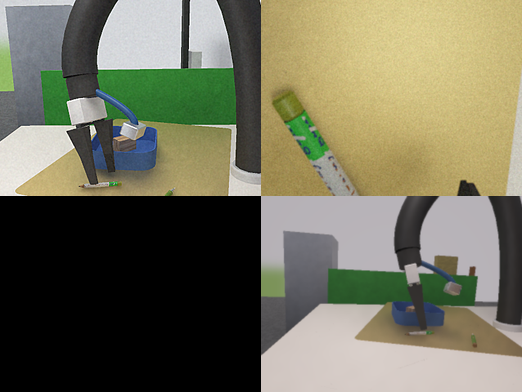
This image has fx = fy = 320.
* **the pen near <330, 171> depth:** 12.0 cm
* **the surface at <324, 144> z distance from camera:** 11.9 cm
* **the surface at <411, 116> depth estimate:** 12.8 cm
